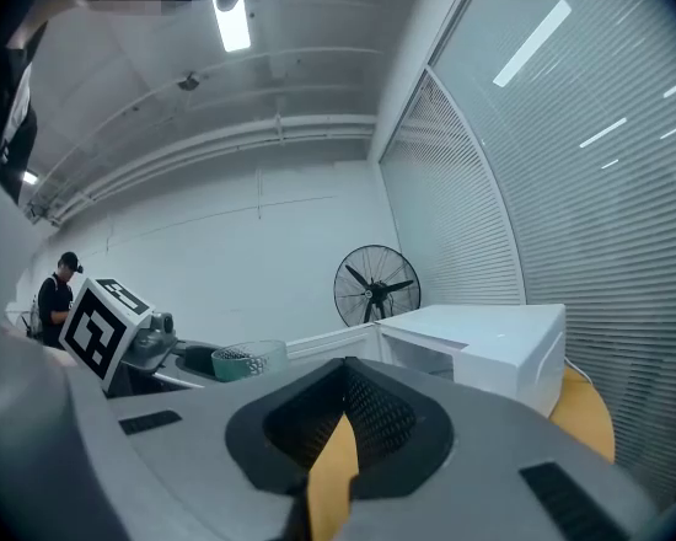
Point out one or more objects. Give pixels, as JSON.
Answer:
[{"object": "person", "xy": [57, 293]}]

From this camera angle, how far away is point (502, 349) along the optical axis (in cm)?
20.0

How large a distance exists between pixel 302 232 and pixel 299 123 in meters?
1.067

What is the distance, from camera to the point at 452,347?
0.290 meters

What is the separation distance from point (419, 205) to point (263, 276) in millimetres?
1526

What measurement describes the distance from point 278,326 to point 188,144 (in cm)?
198.1

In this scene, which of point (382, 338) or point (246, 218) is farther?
point (246, 218)

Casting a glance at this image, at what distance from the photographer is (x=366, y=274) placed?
151.1 cm

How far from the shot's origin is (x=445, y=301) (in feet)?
3.720

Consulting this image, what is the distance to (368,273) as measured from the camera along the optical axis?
1.506 m

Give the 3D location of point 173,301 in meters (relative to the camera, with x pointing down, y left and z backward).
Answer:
(0.351, 1.809, -1.669)

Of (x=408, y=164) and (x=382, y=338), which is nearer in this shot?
(x=382, y=338)

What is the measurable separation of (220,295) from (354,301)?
134.6 centimetres

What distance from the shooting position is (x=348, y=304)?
1.582 m

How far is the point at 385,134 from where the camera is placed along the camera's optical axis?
1.459 meters

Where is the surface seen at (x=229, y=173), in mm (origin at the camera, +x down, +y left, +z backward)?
(-1129, 1288, -1875)

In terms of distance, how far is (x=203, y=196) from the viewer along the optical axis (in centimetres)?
182.2

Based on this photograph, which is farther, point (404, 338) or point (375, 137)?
point (375, 137)
